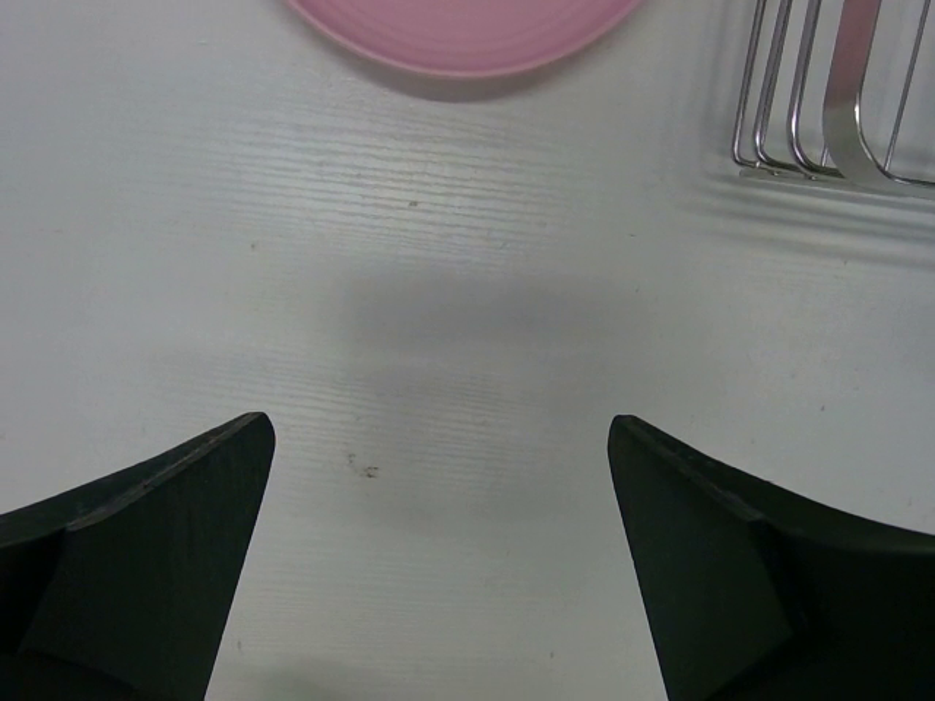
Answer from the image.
Question: Under 300 millimetres from my fingertips to the pink plate at 433,37?
A) No
B) Yes
Answer: B)

